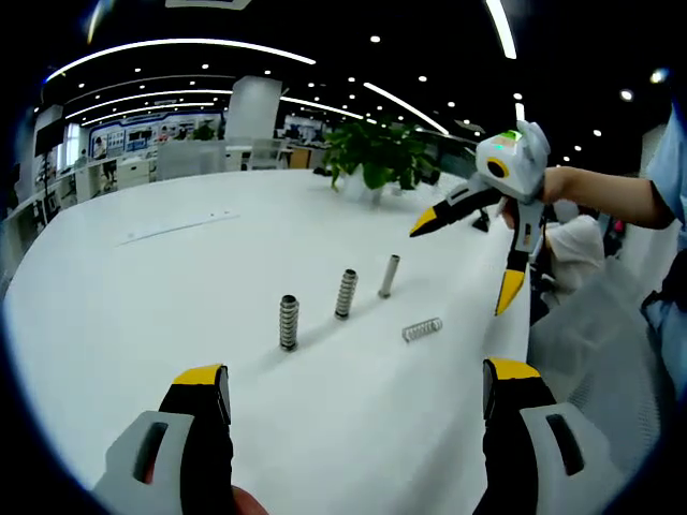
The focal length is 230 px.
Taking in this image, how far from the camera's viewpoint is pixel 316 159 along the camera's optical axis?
13.916ft

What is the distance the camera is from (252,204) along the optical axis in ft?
1.757

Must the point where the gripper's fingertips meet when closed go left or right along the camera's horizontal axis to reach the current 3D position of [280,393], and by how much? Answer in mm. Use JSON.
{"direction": "left", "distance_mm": 62}

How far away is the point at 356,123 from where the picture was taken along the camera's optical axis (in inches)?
25.15

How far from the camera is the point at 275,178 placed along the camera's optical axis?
2.855ft

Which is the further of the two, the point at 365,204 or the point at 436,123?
the point at 436,123

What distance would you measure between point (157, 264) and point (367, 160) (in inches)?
23.22

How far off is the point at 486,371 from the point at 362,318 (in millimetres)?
175

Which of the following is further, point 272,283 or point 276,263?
point 276,263

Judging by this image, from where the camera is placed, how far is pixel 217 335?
0.188m

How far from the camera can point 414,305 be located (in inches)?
11.75

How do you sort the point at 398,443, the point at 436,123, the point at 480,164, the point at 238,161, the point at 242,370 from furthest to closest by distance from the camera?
the point at 436,123, the point at 238,161, the point at 480,164, the point at 242,370, the point at 398,443

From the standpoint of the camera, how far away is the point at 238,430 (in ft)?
0.380

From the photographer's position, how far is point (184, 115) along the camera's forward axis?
12.290 ft

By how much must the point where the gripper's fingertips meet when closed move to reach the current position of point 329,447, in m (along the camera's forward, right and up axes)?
(0.007, -0.021, -0.077)

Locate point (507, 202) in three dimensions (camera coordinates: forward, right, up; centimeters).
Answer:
(23.4, 19.5, 7.4)

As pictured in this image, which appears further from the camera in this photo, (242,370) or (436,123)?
(436,123)

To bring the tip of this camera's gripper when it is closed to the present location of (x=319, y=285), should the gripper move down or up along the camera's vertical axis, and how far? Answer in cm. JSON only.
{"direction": "up", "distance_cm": 2.5}

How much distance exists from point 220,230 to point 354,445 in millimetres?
408

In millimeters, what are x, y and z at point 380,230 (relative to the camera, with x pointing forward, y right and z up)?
(529, 65, 71)

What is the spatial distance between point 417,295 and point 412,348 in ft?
0.344

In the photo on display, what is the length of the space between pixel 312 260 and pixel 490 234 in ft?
2.441

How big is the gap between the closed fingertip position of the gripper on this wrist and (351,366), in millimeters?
89

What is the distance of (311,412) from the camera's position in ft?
0.482

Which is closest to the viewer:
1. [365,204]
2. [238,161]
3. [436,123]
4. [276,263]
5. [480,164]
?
[480,164]

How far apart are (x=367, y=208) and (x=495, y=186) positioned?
1.564 ft

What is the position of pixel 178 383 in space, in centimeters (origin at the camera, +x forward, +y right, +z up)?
(6.3, -7.2, -5.1)
